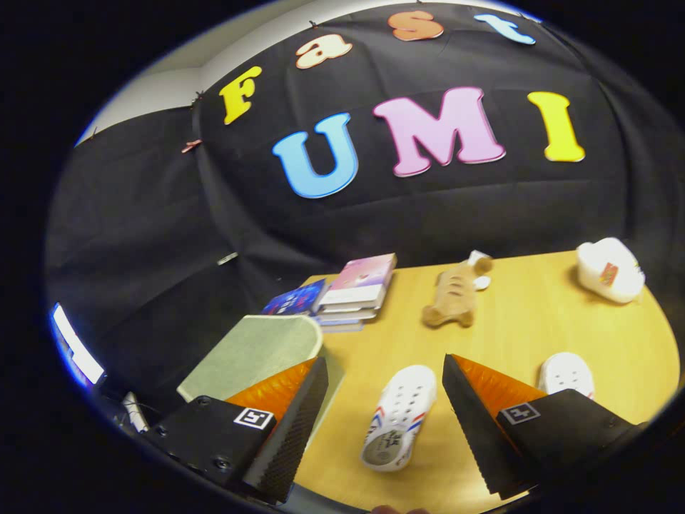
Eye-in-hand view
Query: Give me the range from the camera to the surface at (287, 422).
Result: approx. 69 millimeters
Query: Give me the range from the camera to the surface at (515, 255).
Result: approx. 655 millimeters
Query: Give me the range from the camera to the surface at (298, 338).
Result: approx. 425 millimeters
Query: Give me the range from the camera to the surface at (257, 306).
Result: approx. 1163 millimeters
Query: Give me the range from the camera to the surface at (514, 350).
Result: approx. 312 millimeters
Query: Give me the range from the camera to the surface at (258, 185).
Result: approx. 965 millimeters
